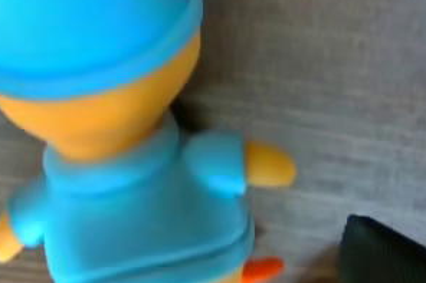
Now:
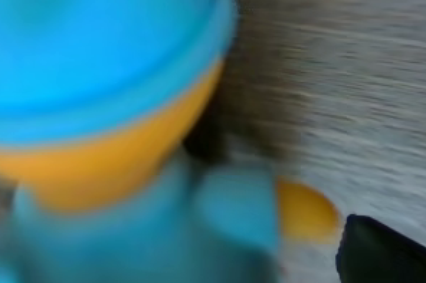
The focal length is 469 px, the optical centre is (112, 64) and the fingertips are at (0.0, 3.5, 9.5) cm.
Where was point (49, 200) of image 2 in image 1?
[71, 155]
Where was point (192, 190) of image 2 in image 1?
[179, 150]
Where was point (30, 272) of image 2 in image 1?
[56, 217]
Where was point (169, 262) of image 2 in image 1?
[162, 203]
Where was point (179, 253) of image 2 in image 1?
[169, 197]
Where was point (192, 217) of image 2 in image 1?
[180, 170]
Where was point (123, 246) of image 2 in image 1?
[127, 192]
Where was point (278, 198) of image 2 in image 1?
[246, 154]
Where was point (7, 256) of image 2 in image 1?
[38, 205]
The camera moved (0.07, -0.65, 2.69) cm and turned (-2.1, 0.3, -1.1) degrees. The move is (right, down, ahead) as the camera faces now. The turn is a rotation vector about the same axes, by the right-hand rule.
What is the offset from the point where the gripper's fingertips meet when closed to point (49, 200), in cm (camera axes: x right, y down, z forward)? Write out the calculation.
In image 1: (71, 155)
Lens distortion: small
Without the rotation = (71, 155) rotated by (2.1, -0.3, 1.1) degrees = (67, 137)
Shift in y = 137 - 200 = -63 px
Pixels from centre = 137 - 64 = 73 px
Depth = (focal length * move down - pixels from centre * move ahead) / shift = (469 * (-0.65) - 73 * 2.69) / (-63) = (-304.85 - 196.37) / (-63) = -501.22 / (-63) = 8.0 cm
Right of the camera = (x - centre x) * depth / focal length = (49 - 112) * 8.0 / 469 = -1.1 cm
Down from the camera = (y - centre y) * depth / focal length = (200 - 64) * 8.0 / 469 = 2.3 cm
From the fingertips = (right, down, depth) - fingertips = (-1.1, 2.3, 8.0) - (0.0, 3.5, 9.5) = (-1.1, -1.2, -1.5) cm
Between the fingers? maybe
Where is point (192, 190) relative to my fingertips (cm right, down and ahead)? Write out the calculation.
In image 1: (179, 150)
Lens distortion: small
Without the rotation = (179, 150) rotated by (2.1, -0.3, 1.1) degrees = (175, 134)
Shift in y = 134 - 190 = -56 px
Pixels from centre = 134 - 64 = 70 px
Depth = (focal length * move down - pixels from centre * move ahead) / shift = (469 * (-0.65) - 70 * 2.69) / (-56) = (-304.85 - 188.3) / (-56) = -493.15 / (-56) = 8.8 cm
Right of the camera = (x - centre x) * depth / focal length = (192 - 112) * 8.8 / 469 = 1.5 cm
Down from the camera = (y - centre y) * depth / focal length = (190 - 64) * 8.8 / 469 = 2.4 cm
From the fingertips = (right, down, depth) - fingertips = (1.5, 2.4, 8.8) - (0.0, 3.5, 9.5) = (1.5, -1.1, -0.7) cm
Between the fingers? maybe
